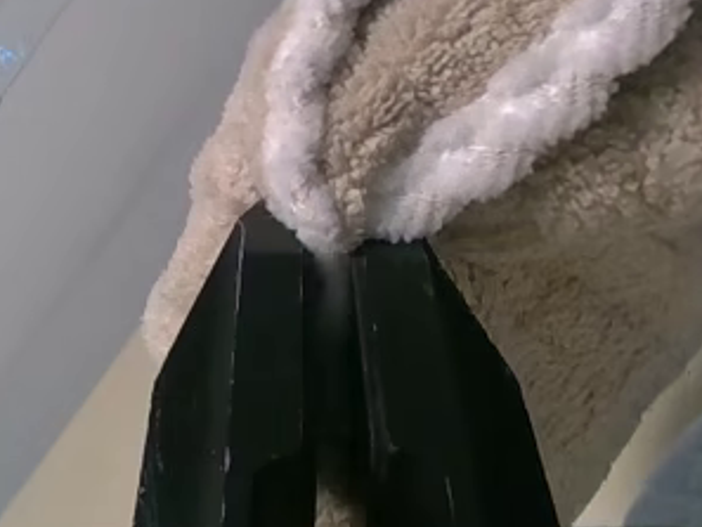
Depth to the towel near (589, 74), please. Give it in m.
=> Roughly 0.106 m.
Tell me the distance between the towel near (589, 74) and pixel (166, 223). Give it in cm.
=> The distance is about 115.2 cm.
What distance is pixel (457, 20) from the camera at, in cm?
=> Roughly 11.1 cm from the viewpoint.
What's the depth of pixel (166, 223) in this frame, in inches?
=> Roughly 48.2 in.
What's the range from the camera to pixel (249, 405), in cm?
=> It's about 8.7 cm away.
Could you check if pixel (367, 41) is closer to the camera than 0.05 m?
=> No
